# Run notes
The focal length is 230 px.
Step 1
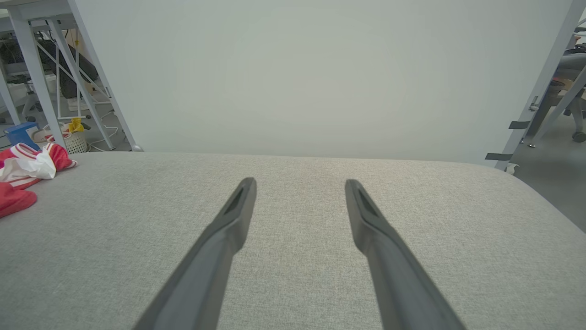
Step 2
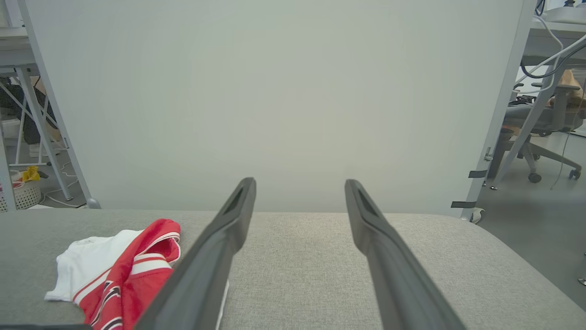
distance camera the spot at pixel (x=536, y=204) 128.1 centimetres.
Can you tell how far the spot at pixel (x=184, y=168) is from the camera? 65.9 centimetres.
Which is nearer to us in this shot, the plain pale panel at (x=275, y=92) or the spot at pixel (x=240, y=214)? The spot at pixel (x=240, y=214).
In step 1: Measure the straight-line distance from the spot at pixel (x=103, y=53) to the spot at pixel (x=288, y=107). 58.8 centimetres.
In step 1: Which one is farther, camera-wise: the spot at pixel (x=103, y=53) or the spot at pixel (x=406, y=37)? The spot at pixel (x=103, y=53).
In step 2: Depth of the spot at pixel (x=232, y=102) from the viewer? 57.0 centimetres.
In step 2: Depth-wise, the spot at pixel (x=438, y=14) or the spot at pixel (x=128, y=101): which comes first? The spot at pixel (x=438, y=14).
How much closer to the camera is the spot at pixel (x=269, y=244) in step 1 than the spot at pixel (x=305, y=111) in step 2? 28.2 centimetres.
